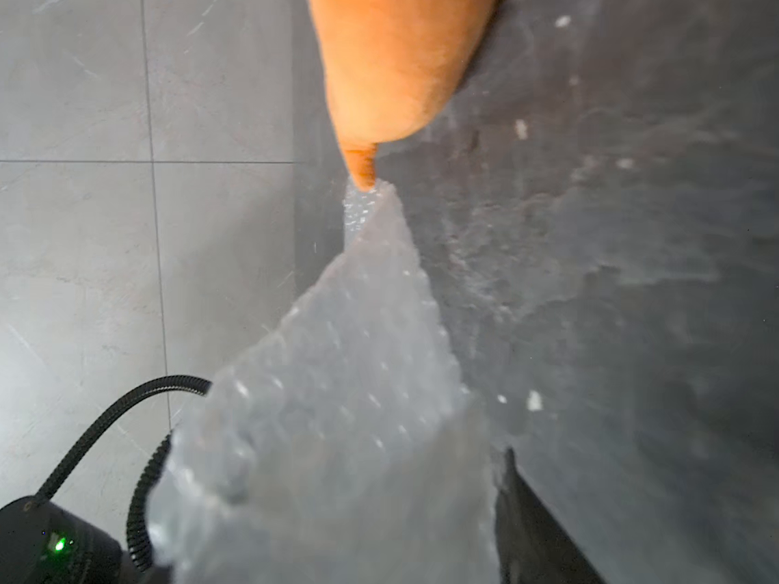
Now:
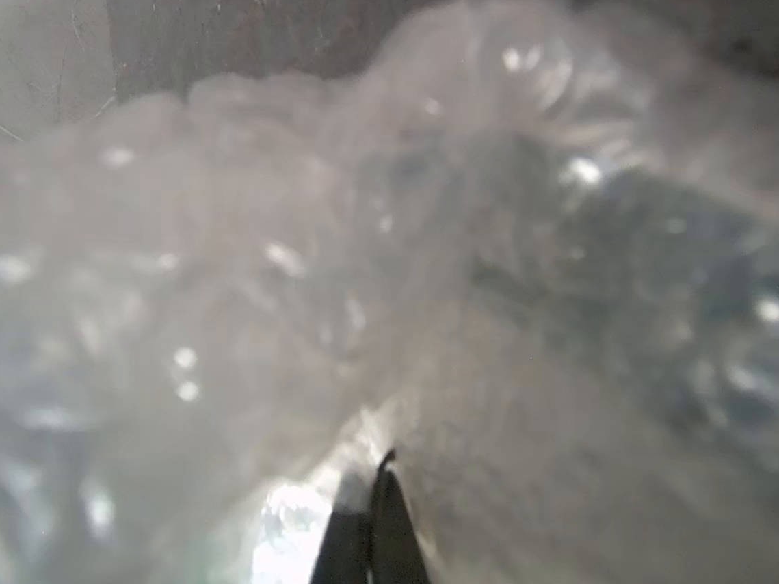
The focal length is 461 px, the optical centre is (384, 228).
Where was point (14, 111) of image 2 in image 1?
[233, 285]
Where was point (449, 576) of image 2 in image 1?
out of view
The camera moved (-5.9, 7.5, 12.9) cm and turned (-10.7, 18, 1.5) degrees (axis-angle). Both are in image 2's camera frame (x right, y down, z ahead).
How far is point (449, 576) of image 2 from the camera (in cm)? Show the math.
In image 1: out of view, so can't triangulate
Estimated depth ≈ 8.9 cm
